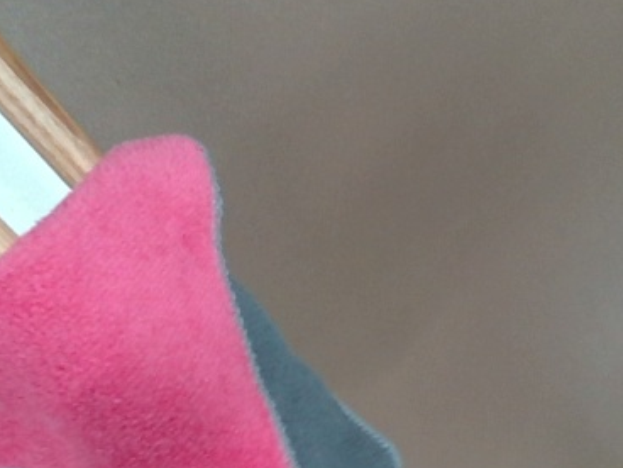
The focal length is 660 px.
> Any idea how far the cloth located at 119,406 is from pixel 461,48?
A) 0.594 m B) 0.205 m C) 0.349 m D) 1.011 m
C) 0.349 m
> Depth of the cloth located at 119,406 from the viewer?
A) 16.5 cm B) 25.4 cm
A) 16.5 cm
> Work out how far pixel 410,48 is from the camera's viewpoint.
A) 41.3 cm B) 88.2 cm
A) 41.3 cm
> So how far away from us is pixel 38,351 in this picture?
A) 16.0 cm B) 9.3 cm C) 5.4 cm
A) 16.0 cm
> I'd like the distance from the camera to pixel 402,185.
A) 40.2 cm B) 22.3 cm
A) 40.2 cm
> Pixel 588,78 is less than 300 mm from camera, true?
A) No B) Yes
A) No
